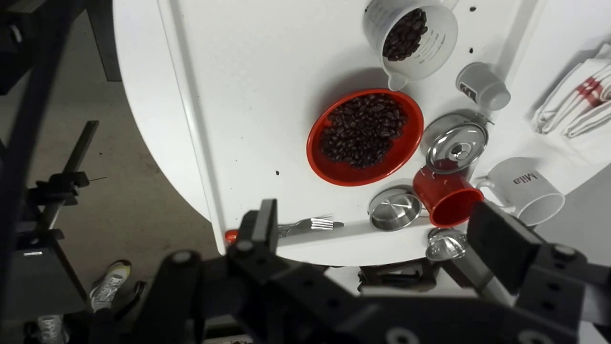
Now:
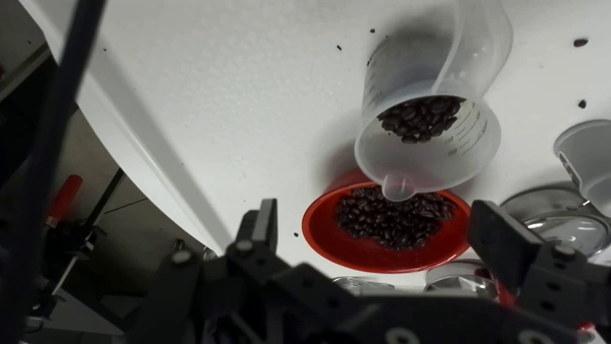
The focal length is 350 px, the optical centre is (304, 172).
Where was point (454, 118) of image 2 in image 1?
[419, 44]
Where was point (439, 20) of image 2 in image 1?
out of view
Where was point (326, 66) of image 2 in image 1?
[336, 12]
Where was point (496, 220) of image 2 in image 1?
on the gripper
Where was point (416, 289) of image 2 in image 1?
[359, 224]
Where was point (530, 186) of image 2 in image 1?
[442, 113]
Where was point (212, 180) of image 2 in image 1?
[220, 115]
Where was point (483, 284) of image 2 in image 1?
[409, 205]
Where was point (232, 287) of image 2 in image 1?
on the gripper
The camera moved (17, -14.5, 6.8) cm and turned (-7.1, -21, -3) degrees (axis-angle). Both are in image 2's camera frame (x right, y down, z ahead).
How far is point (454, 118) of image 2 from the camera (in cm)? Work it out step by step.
In image 1: (419, 44)
Lens distortion: small
Corrected for the turn = (419, 44) rotated by (7.1, 21, 3) degrees = (615, -34)
Disparity in x = 615 - 454 = 161 px
Pixels from centre = 615 - 304 = 311 px
Depth = (focal length × move right - pixels from centre × move ahead) / disparity = (350 × 17 - 311 × 6.8) / 161 = (5950 - 2114.8) / 161 = 3835.2 / 161 = 23.8 cm
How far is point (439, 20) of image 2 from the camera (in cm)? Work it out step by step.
In image 1: out of view, so can't triangulate
Estimated depth ≈ 24.1 cm
